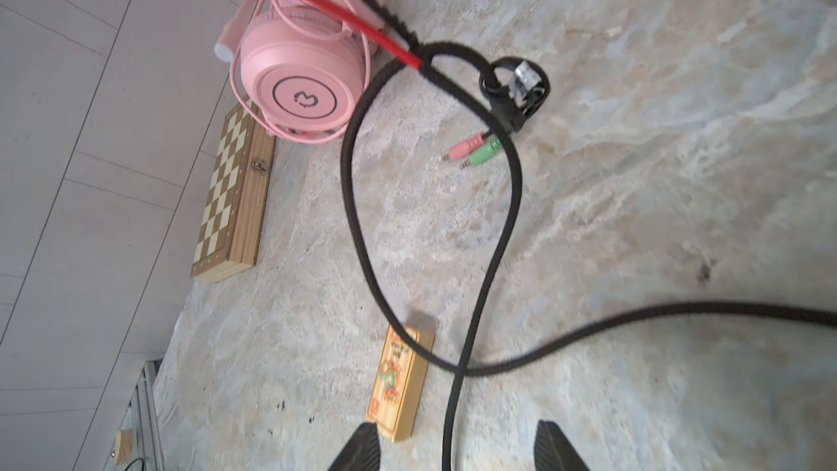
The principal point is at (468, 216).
Prompt: vector from the fingertips to the pink plug, camera axes (x right, y down, z forward), in centimetres?
Response: (0.5, -11.0, 14.0)

Prompt: Assuming camera axes x right, y down, z forward, what's the position vector of the pink headphones with respect to the gripper fingertips, in centimetres?
Response: (-11.7, -18.7, 16.9)

